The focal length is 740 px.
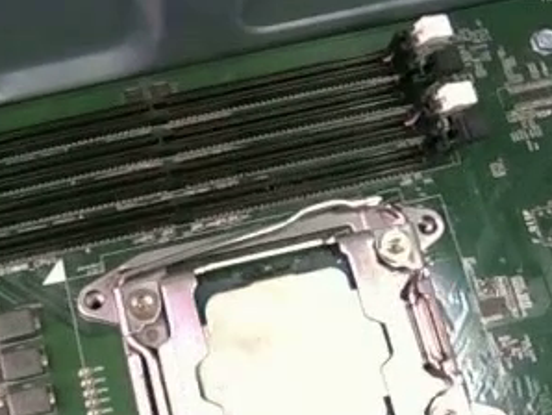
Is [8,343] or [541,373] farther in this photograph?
[541,373]

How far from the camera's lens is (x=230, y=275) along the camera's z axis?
198mm

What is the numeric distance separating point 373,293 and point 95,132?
88 millimetres

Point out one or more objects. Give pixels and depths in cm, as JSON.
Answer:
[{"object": "cpu", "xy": [297, 365], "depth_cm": 18.9}]

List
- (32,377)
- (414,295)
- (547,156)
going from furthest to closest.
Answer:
(547,156)
(414,295)
(32,377)

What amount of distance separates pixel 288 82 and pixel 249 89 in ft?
0.04

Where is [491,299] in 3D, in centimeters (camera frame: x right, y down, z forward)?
(5.8, 2.5, 21.1)

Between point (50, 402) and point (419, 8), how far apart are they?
0.15 metres

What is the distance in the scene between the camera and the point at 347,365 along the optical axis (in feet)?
0.63

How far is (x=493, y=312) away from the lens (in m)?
0.21

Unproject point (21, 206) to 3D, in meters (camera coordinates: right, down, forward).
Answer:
(-0.070, -0.001, 0.195)

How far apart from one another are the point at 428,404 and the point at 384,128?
7.7 centimetres

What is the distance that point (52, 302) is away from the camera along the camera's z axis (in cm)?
19.1

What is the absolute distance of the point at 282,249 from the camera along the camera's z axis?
0.652 ft

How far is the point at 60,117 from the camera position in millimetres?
205

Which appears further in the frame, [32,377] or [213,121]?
[213,121]

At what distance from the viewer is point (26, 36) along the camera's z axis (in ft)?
0.61

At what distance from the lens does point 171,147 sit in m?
0.21
